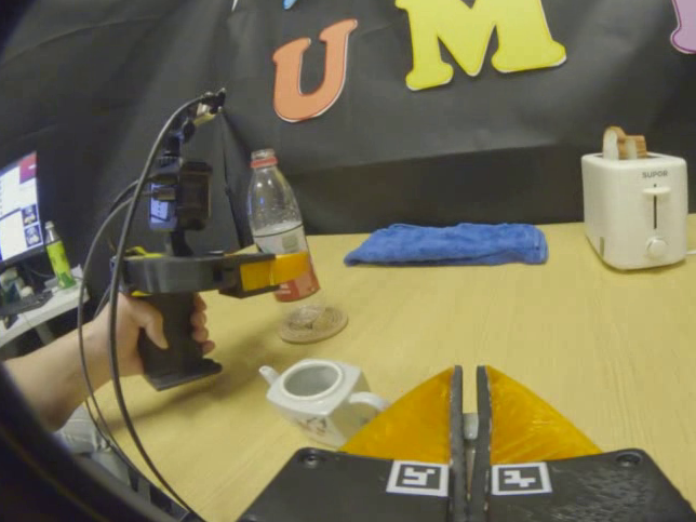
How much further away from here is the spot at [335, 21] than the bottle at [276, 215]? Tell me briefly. Approximately 37.9 cm.
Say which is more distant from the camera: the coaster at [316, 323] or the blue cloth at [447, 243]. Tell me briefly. Probably the blue cloth.
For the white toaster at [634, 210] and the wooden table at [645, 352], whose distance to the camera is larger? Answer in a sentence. The white toaster is further.
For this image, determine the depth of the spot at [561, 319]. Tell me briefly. About 30.6 cm from the camera.
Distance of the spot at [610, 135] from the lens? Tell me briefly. Looks like 37.9 cm.
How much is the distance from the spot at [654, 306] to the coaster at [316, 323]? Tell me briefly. 40.0 cm or so.
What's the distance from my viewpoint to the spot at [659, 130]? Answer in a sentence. Its depth is about 37.1 cm.
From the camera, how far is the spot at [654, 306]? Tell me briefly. Approximately 25.4 cm.
